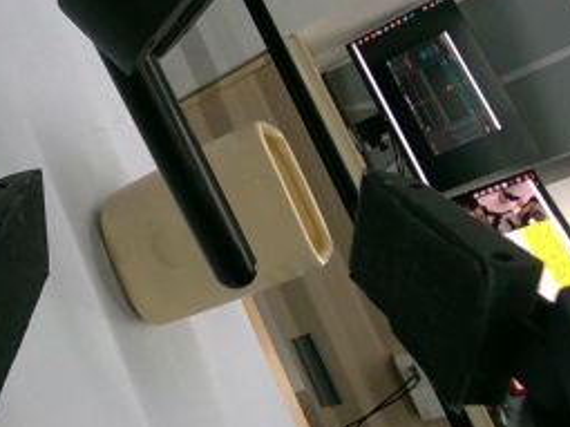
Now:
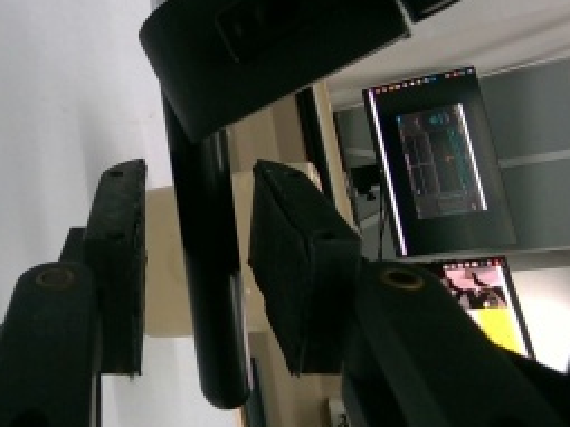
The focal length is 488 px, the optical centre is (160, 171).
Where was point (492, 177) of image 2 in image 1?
[499, 95]
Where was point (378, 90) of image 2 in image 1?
[361, 41]
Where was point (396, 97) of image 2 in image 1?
[380, 42]
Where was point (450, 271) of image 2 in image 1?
[481, 198]
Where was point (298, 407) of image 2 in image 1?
[365, 369]
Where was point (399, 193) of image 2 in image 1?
[409, 135]
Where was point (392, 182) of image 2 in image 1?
[399, 126]
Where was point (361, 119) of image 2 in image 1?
[351, 74]
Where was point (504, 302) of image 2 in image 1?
[545, 215]
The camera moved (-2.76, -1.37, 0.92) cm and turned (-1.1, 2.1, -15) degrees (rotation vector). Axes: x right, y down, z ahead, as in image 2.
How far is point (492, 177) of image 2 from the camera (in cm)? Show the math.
Same point in image 1: (499, 95)
Lens distortion: small
Without the rotation = (499, 95) rotated by (1.1, -2.1, 15) degrees = (483, 174)
Shift in x = 483 - 492 = -9 px, too small to triangulate
Depth by eye: about 158.7 cm
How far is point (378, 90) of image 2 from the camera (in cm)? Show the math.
Same point in image 1: (361, 41)
Lens distortion: small
Without the rotation = (361, 41) rotated by (1.1, -2.1, 15) degrees = (369, 87)
Shift in x = 369 - 378 = -9 px, too small to triangulate
Depth by eye: about 171.6 cm
